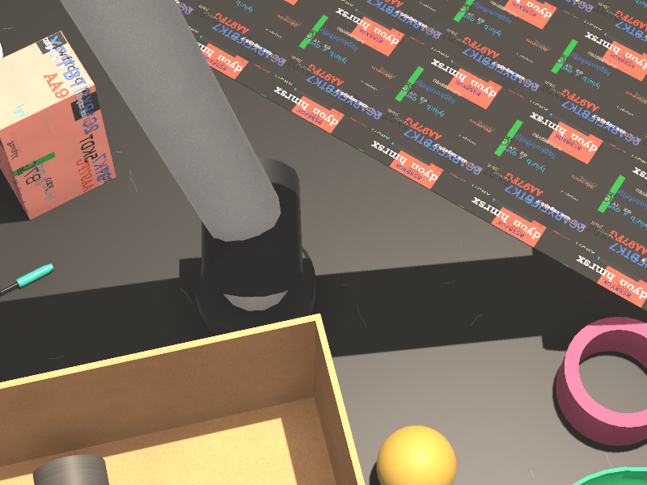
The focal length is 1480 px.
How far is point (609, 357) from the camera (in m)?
1.314
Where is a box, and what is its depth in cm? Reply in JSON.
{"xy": [50, 127], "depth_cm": 126.1}
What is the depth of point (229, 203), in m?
1.115
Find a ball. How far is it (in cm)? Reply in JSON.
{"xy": [416, 458], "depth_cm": 120.1}
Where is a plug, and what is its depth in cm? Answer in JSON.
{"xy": [29, 277], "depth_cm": 133.4}
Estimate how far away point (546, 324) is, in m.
1.327
